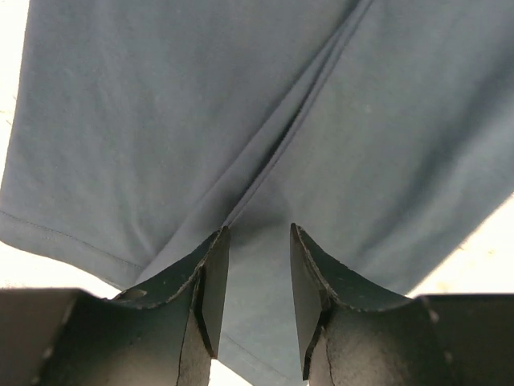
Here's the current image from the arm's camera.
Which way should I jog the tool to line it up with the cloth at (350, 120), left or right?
Right.
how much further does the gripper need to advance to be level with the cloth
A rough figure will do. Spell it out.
Thirty-five millimetres.
